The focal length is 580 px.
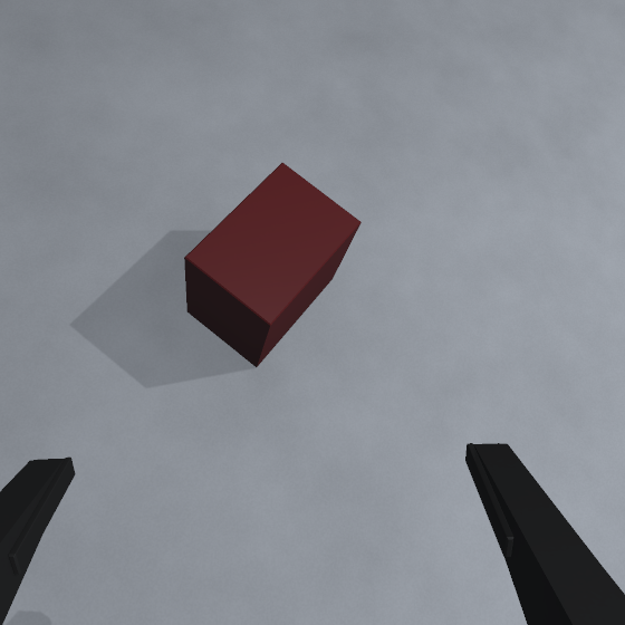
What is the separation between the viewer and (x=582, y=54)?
332 mm

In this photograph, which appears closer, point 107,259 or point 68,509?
point 68,509

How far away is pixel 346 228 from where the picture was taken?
0.666 ft

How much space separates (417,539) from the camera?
217mm

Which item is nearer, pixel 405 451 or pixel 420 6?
pixel 405 451

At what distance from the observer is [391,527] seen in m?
0.217

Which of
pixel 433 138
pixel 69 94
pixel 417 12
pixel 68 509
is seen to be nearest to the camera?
pixel 68 509

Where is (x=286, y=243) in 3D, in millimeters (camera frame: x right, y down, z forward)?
(-9, -23, 197)

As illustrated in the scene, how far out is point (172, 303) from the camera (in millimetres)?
234

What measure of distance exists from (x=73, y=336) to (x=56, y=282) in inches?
0.93

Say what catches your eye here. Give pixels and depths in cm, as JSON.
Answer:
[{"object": "block", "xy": [267, 262], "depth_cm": 19.3}]

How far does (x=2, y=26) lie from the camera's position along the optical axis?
0.878 ft

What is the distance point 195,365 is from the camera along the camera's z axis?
0.226 meters

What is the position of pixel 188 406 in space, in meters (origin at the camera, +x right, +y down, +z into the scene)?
(-0.047, 0.036, 0.220)

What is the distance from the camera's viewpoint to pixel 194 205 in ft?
0.826

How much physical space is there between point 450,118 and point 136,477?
22.5cm

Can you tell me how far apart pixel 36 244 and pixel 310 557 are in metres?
0.161

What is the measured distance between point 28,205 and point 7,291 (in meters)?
0.039
